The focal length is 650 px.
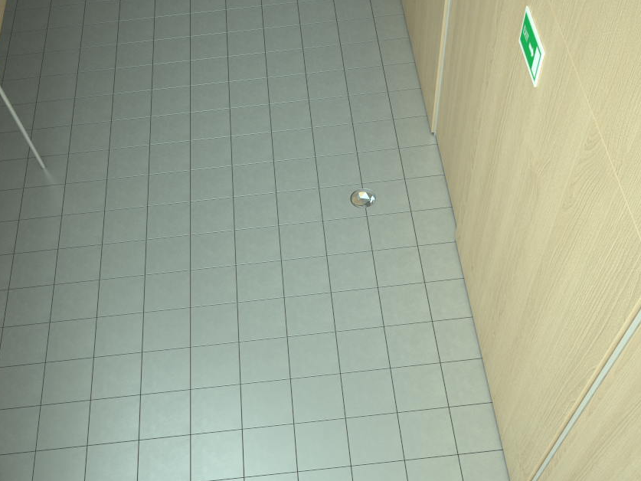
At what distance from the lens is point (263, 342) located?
4308 mm

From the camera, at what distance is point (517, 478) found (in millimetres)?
3397

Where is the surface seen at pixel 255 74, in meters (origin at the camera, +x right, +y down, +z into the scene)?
(-0.54, -1.32, 6.09)

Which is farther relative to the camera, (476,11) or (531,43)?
(476,11)

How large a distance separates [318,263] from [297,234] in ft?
1.00

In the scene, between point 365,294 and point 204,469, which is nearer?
point 204,469

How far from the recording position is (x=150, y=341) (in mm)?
4372

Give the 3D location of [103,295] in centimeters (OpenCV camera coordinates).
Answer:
(-152, 38, 465)

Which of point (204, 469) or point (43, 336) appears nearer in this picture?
point (204, 469)

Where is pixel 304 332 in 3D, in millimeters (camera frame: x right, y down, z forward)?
(-108, 594, 4345)

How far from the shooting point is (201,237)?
494 centimetres

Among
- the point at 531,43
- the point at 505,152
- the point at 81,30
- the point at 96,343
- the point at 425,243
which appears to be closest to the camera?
the point at 531,43

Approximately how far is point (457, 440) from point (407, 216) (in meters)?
1.80

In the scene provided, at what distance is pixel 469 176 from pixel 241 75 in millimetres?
2602

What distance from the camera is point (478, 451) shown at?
3.69m

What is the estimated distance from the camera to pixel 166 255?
4.86 m

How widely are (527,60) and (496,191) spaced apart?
0.75 meters

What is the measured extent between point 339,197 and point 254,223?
2.16 feet

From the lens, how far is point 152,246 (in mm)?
4921

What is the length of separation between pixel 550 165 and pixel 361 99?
3.14 m

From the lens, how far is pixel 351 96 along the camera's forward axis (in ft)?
19.1

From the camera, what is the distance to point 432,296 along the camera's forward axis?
14.7 feet

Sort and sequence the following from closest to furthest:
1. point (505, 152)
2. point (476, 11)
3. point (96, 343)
point (505, 152), point (476, 11), point (96, 343)
